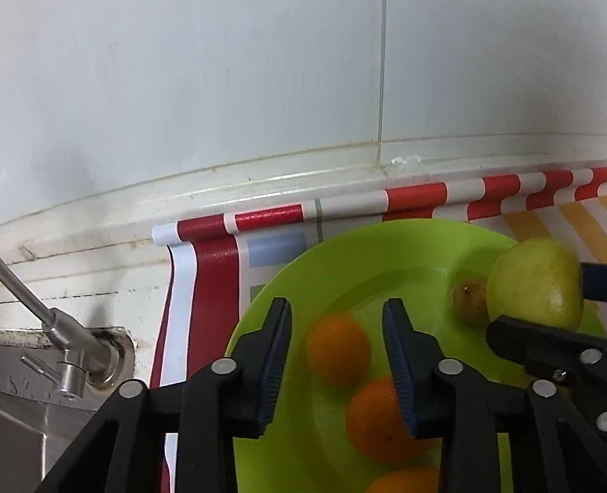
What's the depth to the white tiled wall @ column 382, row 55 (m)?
0.152 meters
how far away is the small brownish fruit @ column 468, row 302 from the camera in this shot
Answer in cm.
15.3 centimeters
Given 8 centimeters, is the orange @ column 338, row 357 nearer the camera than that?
no
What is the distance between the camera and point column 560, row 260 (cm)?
9.7 centimeters
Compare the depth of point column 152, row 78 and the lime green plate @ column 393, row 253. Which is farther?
the lime green plate @ column 393, row 253
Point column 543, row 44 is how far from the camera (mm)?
139 millimeters
